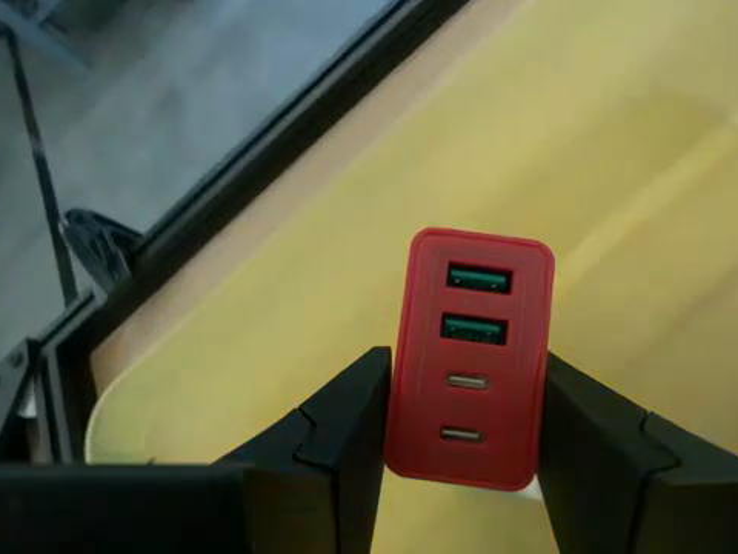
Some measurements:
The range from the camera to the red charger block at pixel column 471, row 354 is 9 cm.
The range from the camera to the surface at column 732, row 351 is 15 cm.
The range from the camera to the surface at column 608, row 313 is 17 cm.
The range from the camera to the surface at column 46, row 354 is 29 cm.
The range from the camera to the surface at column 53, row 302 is 192 cm.
